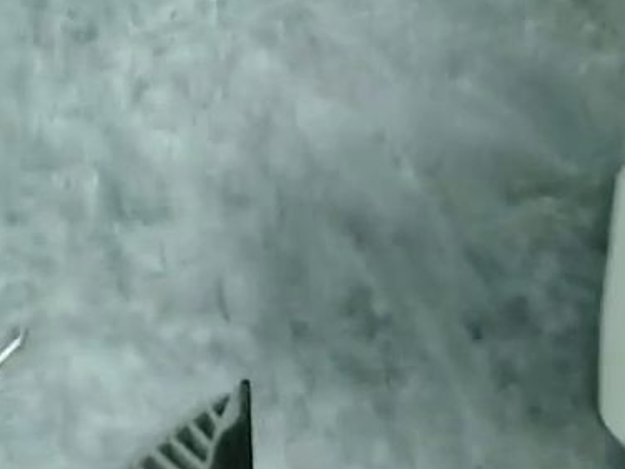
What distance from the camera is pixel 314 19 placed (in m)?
0.13

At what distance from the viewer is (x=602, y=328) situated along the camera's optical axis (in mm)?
135

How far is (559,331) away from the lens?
13.6cm

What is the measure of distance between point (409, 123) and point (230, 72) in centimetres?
3.2

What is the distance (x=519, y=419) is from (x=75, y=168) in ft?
0.30

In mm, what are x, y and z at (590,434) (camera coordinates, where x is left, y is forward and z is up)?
(-52, 138, -38)

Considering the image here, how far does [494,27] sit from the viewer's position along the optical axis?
13.2 centimetres

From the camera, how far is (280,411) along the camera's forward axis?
0.14m

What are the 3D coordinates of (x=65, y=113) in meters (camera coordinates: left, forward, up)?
(0.042, 0.132, 0.021)

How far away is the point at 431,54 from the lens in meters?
0.13

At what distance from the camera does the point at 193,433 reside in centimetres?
10.9

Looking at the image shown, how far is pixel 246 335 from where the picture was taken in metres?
0.14

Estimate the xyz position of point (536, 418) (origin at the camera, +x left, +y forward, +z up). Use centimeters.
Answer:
(-4.2, 13.7, -3.4)

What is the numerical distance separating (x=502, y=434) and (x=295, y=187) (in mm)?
60

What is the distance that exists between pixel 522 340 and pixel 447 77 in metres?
0.05

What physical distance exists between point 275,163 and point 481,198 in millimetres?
37

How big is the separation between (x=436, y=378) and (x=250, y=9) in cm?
7.3

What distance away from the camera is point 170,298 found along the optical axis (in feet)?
0.44
